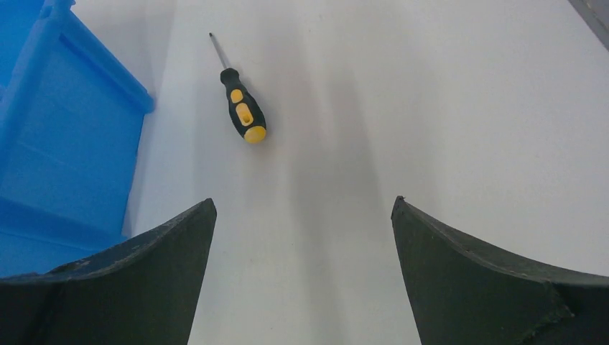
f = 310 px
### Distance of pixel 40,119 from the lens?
18.6 centimetres

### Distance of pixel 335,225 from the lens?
21.4 centimetres

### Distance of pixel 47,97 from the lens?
19.4 centimetres

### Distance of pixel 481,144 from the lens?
21.8 centimetres

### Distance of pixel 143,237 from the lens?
10.0 centimetres

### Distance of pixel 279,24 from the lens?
30.1 centimetres

